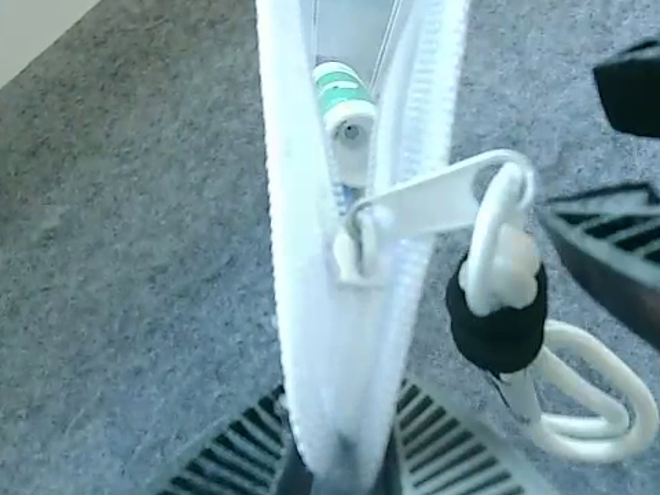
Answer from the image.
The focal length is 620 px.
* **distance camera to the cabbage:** No cabbage visible
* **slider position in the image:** (355,242)
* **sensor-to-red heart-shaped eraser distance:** Not in view
